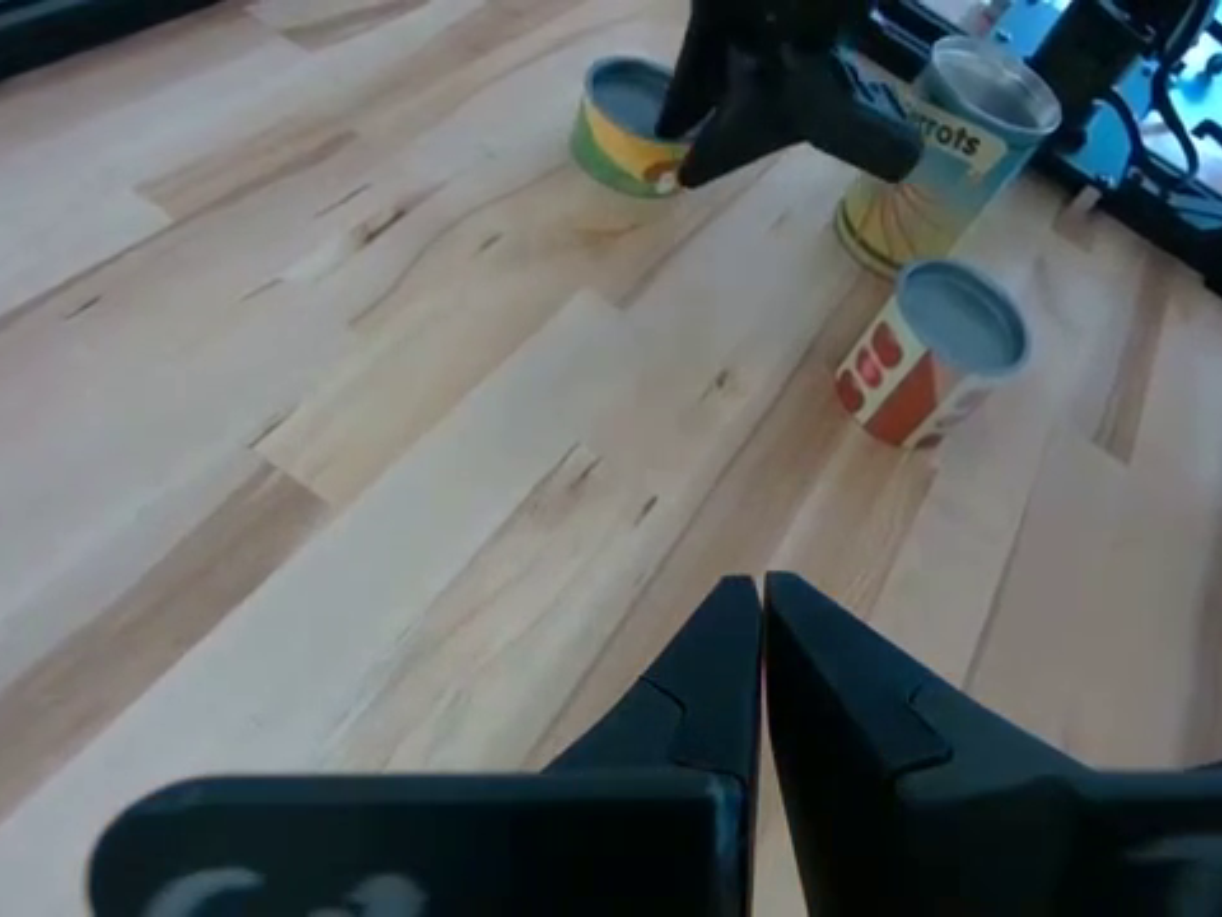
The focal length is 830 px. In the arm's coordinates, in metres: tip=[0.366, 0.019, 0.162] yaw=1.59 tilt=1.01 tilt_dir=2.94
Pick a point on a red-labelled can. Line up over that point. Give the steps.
Red-labelled can: pixel (943, 345)
Going straight down, the gripper lands at: (527, 850)
Offset right in the image: about 0.136 m
Offset up in the image: about 0.185 m
Image right, in the arm's axes = (cos(yaw), sin(yaw)) = (cos(1.59), sin(1.59)) = (-0.019, 1.000)
Image up, in the arm's axes = (-sin(yaw), cos(yaw)) = (-1.000, -0.019)
Move = offset right * image right + offset up * image up = 0.136 * (-0.019, 1.000) + 0.185 * (-1.000, -0.019) = (-0.188, 0.132) m
Goal = tip + move = (0.366, 0.019) + (-0.188, 0.132) = (0.178, 0.151) m
Length of the move = sqrt((-0.188)^2 + 0.132^2) = 0.230 m
Already lined up (within 0.02 m)? 0.230 >= 0.02, so no
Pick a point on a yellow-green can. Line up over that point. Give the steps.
Yellow-green can: pixel (627, 156)
Going straight down, the gripper lands at: (527, 850)
Offset right in the image: about 0.009 m
Offset up in the image: about 0.300 m
Image right, in the arm's axes = (cos(yaw), sin(yaw)) = (cos(1.59), sin(1.59)) = (-0.019, 1.000)
Image up, in the arm's axes = (-sin(yaw), cos(yaw)) = (-1.000, -0.019)
Move = offset right * image right + offset up * image up = 0.009 * (-0.019, 1.000) + 0.300 * (-1.000, -0.019) = (-0.300, 0.003) m
Goal = tip + move = (0.366, 0.019) + (-0.300, 0.003) = (0.066, 0.022) m
Length of the move = sqrt((-0.300)^2 + 0.003^2) = 0.300 m
Already lined up (within 0.02 m)? 0.300 >= 0.02, so no
